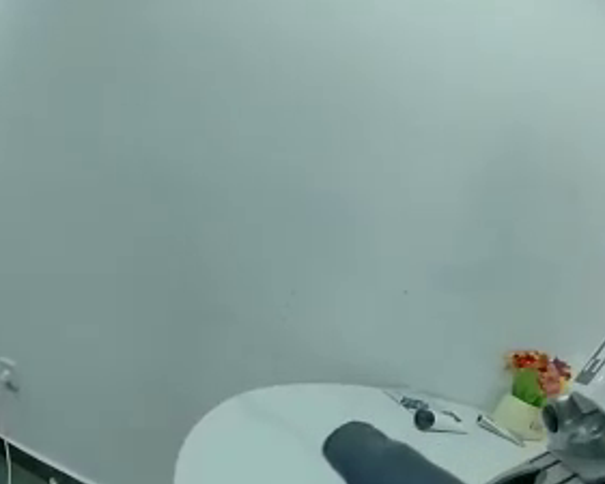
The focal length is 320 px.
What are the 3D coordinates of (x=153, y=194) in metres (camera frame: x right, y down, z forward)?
(-0.368, -0.132, 0.833)

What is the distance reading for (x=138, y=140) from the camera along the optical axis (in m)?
0.857

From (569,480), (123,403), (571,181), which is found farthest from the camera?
(123,403)

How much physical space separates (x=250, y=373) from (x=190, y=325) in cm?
19.3

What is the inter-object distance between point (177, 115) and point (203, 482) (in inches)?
32.66

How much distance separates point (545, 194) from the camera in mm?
654

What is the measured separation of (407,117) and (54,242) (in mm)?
994

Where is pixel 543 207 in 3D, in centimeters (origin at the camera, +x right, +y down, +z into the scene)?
(53.2, -11.5, 65.2)

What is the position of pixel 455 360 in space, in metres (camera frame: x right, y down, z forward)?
(0.348, 0.252, 0.650)

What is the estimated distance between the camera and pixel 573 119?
657mm

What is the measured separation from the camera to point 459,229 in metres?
0.683

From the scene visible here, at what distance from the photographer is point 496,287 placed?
0.653 metres

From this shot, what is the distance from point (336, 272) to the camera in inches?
28.51

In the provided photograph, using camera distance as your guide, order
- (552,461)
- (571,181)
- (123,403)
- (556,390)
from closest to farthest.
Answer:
1. (552,461)
2. (556,390)
3. (571,181)
4. (123,403)

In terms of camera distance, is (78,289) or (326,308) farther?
(78,289)

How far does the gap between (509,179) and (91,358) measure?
3.876 feet

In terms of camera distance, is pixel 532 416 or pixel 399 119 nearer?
pixel 532 416

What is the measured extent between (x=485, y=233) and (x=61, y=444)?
143.8cm

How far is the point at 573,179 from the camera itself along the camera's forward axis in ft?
2.112

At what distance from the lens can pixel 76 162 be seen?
0.898 meters

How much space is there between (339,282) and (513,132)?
1.731ft

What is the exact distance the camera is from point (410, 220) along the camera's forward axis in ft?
2.317

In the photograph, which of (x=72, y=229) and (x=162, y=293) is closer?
(x=162, y=293)
